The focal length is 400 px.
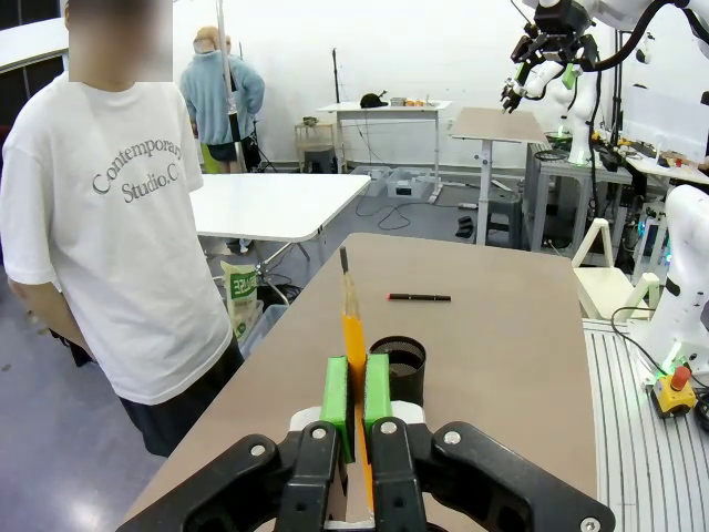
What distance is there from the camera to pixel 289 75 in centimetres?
430.9

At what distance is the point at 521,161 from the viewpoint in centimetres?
406.1

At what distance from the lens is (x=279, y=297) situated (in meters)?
2.400

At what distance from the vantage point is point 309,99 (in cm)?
440.1

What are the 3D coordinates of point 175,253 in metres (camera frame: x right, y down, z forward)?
(-0.325, -0.042, 0.664)

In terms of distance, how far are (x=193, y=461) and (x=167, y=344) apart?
9.40 inches

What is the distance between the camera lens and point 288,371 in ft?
2.213

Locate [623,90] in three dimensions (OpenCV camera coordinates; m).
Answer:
(1.677, -1.180, 1.952)

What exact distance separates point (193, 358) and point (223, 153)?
255.2 centimetres

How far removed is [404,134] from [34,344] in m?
4.058

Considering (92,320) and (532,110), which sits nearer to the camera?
(92,320)

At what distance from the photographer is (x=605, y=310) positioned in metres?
1.048

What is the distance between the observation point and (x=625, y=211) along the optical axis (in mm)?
2058

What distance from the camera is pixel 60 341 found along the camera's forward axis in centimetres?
222.2

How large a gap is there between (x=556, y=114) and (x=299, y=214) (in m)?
3.458

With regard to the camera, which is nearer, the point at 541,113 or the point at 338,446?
the point at 338,446

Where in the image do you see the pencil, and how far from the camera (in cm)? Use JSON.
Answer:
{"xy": [351, 334], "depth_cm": 14.6}

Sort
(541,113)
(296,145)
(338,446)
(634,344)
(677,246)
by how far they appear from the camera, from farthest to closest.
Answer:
(296,145) → (541,113) → (634,344) → (677,246) → (338,446)
